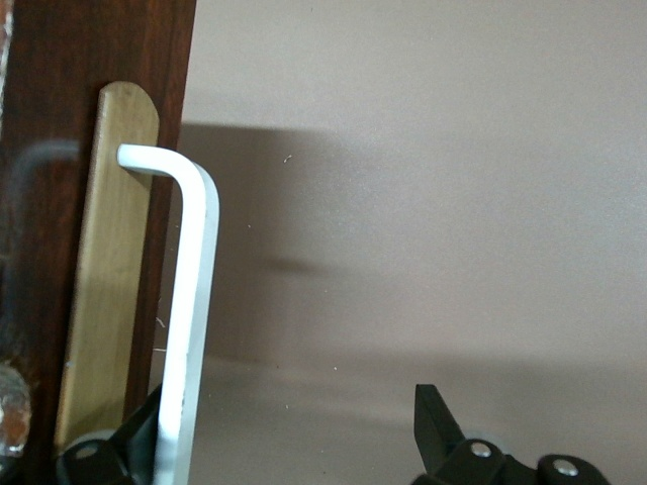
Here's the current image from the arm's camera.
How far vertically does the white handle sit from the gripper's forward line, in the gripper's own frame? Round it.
8 cm up

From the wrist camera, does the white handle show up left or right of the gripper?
left

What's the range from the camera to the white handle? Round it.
11 cm

